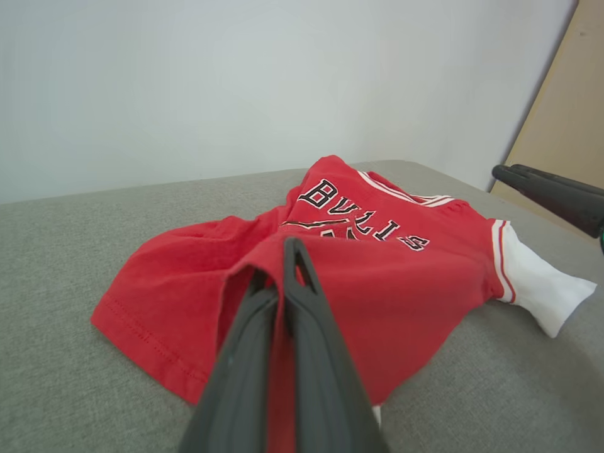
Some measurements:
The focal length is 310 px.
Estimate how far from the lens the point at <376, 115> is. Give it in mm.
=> 777 mm
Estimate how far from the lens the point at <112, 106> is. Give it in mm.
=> 442 mm
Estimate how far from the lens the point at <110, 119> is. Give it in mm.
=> 447 mm
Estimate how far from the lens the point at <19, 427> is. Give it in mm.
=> 122 mm
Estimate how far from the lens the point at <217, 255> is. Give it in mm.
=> 217 mm
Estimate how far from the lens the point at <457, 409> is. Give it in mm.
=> 191 mm
